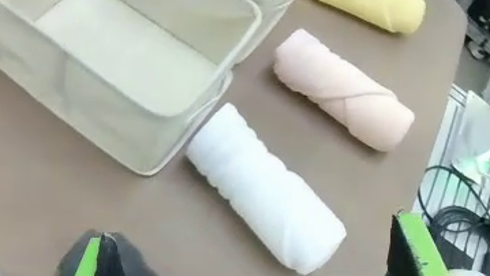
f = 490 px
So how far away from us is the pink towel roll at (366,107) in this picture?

668 mm.

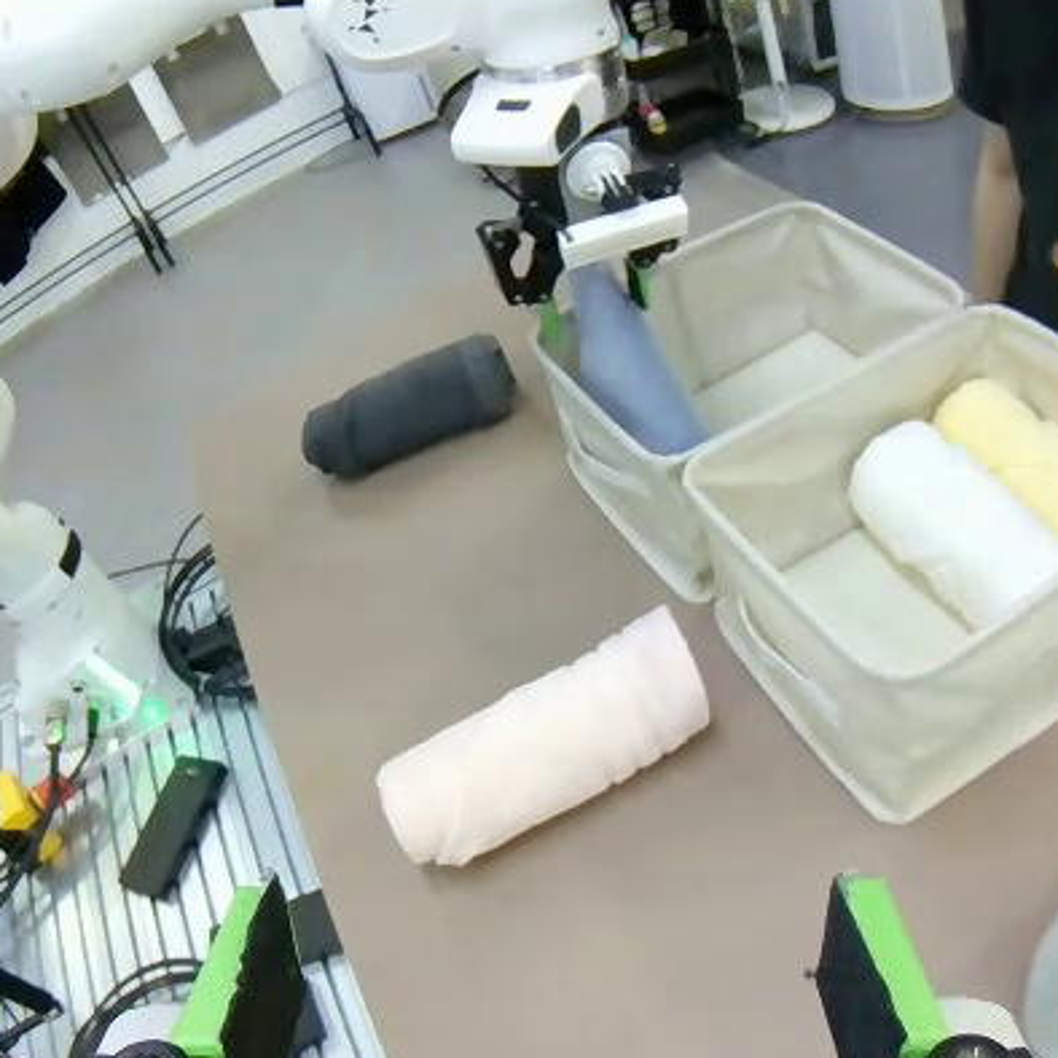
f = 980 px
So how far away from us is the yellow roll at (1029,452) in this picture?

603 mm.

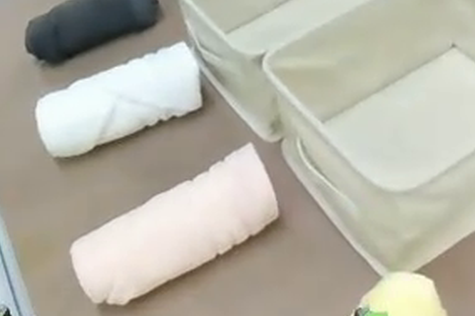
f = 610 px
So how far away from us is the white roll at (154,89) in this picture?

730 mm.

